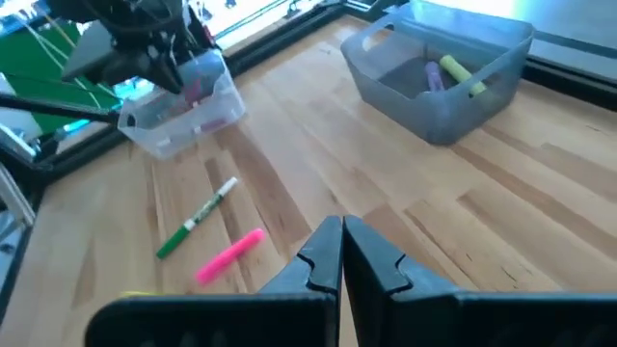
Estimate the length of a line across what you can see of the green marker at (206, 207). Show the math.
Physical size ≈ 13.7 cm
Edge pixels: (157, 257), (236, 178)
Size in pixels = √((236 − 157)² + (257 − 178)²) = 112 px
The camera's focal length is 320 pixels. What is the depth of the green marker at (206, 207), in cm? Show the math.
Depth = focal length × physical size / size in pixels = 320 × 13.7 / 112 = 39.1 cm
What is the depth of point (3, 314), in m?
0.413
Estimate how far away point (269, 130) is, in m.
0.491
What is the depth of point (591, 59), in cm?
35.3
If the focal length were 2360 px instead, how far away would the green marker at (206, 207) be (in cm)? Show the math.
Depth = focal length × physical size / size in pixels = 2360 × 13.7 / 112 = 288.7 cm
